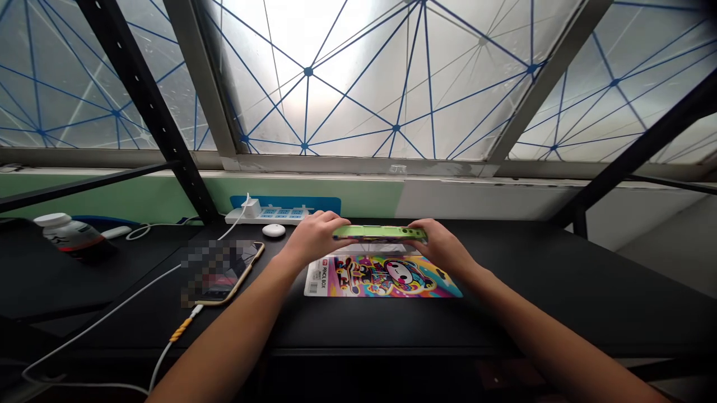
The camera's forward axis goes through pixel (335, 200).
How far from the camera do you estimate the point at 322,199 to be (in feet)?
1.861

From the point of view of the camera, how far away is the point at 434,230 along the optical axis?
0.316 m

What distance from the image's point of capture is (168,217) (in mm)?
602

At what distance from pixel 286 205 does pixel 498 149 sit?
0.698 metres

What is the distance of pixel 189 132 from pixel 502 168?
1034mm

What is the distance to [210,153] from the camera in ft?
1.906

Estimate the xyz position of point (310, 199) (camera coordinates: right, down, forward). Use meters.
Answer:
(-0.080, -0.003, 0.574)

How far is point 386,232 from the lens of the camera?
0.352 meters

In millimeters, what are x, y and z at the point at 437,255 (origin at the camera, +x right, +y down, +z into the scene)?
(177, 128, 306)

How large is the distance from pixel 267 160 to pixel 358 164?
0.286m

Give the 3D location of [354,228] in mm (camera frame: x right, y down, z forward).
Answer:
(37, 75, 344)

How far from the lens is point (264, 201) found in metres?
0.572

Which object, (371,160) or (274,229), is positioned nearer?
(274,229)

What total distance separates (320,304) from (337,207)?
1.110 ft

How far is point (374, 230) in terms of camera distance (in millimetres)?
349

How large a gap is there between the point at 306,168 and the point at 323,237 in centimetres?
35.2

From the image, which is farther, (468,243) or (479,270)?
(468,243)

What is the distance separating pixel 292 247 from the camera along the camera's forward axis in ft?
0.935

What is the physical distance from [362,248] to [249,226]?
45.1cm

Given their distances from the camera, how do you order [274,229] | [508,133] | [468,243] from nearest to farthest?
1. [274,229]
2. [508,133]
3. [468,243]

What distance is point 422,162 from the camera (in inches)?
22.52

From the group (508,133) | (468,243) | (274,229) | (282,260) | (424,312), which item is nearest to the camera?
(282,260)

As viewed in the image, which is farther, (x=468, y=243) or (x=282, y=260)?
(x=468, y=243)
